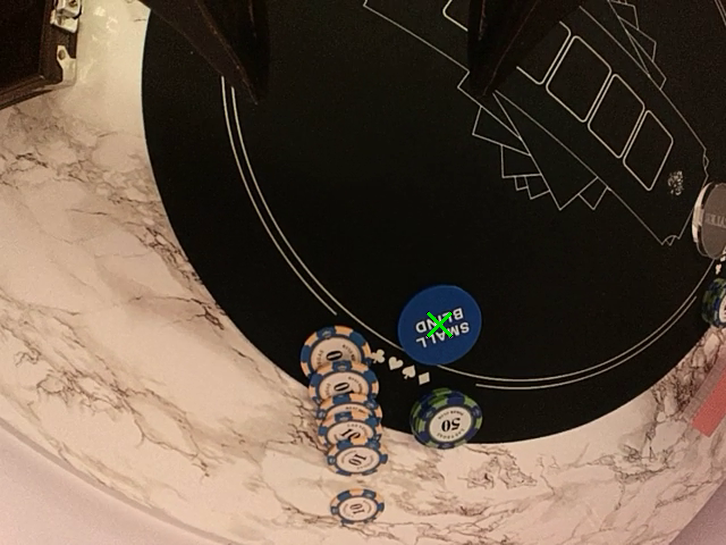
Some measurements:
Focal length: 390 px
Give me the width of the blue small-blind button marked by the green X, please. Roughly 4.9 cm.
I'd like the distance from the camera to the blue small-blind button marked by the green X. Roughly 21.6 cm.
